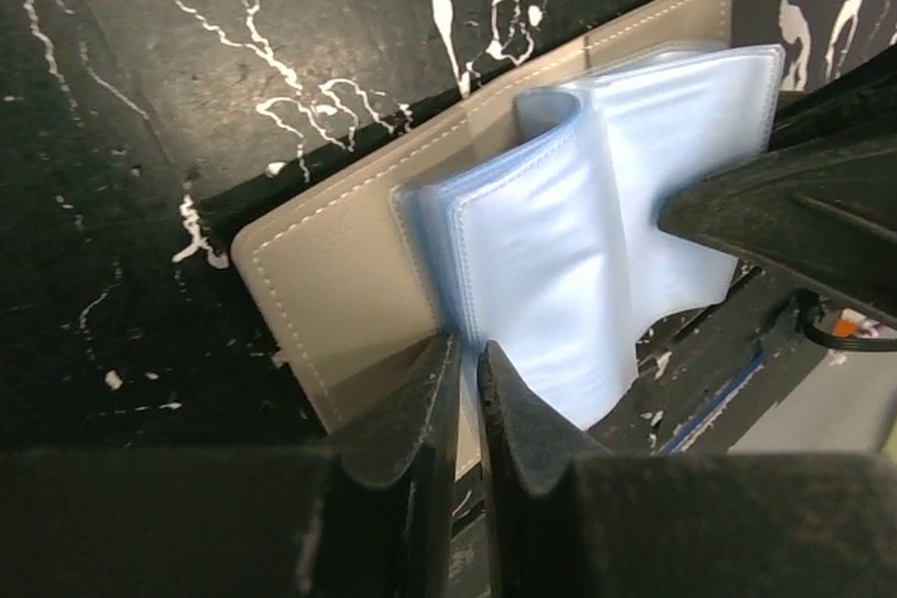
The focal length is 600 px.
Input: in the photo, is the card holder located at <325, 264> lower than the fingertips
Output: no
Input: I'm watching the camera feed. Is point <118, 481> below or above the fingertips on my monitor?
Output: below
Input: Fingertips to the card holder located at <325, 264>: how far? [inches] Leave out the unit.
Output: 1.7
